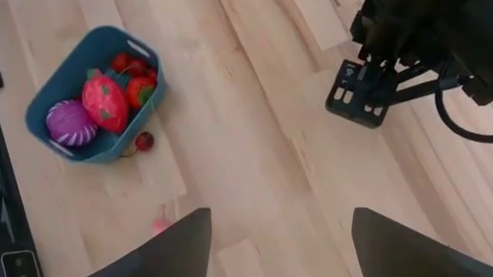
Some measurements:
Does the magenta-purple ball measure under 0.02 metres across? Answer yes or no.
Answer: No.
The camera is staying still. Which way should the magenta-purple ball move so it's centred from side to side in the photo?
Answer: right
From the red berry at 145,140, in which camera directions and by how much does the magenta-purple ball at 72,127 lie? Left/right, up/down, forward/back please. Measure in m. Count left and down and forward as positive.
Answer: (+0.075, -0.013, -0.025)
